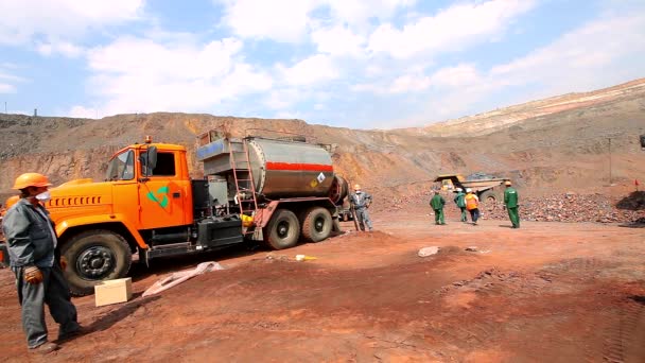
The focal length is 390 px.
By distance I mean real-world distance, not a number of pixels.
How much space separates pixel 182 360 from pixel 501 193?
77.1ft

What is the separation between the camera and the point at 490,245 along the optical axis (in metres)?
9.21

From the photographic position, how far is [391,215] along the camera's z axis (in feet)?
70.5

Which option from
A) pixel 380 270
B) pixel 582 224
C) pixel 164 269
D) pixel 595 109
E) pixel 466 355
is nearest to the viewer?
pixel 466 355

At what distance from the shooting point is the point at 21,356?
13.4 ft

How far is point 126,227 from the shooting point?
7.21 meters

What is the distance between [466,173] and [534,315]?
135ft

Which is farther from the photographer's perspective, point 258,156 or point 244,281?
point 258,156

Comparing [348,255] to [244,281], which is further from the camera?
[348,255]

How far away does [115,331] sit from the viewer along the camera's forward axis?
462 cm

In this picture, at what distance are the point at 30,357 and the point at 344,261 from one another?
5.28 meters

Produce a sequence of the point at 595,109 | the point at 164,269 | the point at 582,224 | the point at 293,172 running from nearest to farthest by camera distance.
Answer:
1. the point at 164,269
2. the point at 293,172
3. the point at 582,224
4. the point at 595,109

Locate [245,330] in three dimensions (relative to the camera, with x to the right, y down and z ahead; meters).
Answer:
(-0.85, 1.64, 4.32)

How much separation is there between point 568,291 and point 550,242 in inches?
190

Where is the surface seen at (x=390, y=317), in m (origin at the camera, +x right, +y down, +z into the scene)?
(0.76, 1.52, 4.36)

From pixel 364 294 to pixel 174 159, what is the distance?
492 centimetres

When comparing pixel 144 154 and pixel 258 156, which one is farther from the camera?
pixel 258 156

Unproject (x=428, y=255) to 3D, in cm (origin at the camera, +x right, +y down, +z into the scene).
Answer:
(205, 143, 761)

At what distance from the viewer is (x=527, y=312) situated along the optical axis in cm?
429

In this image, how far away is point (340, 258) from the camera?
27.8 feet

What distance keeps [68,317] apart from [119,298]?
4.49 ft

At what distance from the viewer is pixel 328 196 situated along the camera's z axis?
1168 centimetres

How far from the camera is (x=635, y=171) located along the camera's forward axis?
36375 mm
